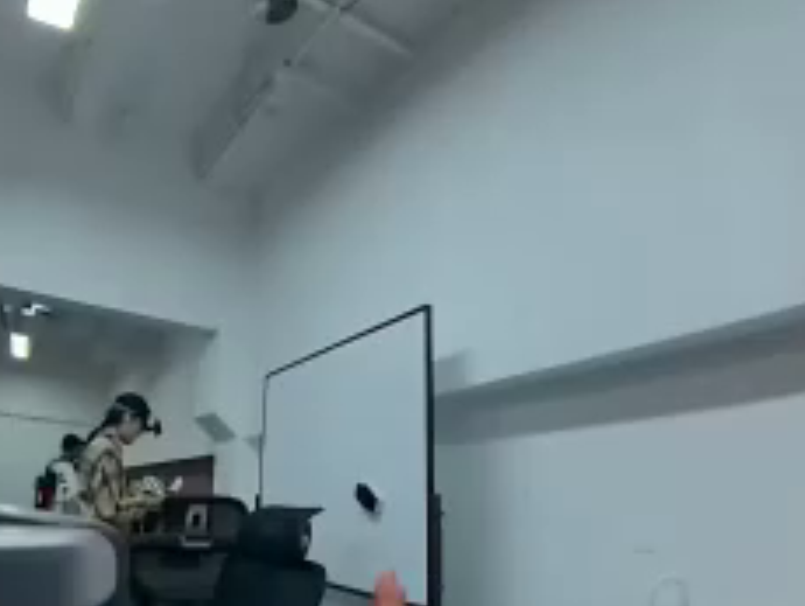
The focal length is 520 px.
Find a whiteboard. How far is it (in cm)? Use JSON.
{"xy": [351, 408], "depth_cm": 190.4}
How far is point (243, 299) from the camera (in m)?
3.515
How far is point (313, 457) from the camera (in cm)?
208.8
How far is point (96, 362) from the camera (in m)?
5.673
